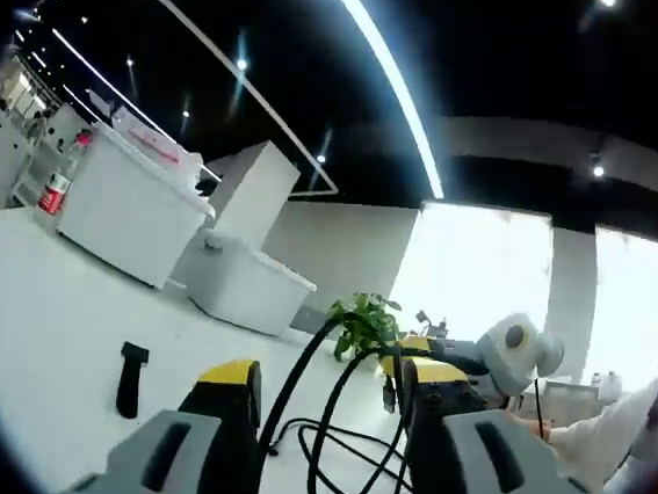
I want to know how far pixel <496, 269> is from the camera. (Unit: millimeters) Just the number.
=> 2081
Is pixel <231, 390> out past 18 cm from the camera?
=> No
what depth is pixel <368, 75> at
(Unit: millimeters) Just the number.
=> 1844
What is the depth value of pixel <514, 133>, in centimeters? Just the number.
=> 155.2
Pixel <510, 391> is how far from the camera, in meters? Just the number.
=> 0.154
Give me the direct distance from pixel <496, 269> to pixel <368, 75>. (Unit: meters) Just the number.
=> 2.269
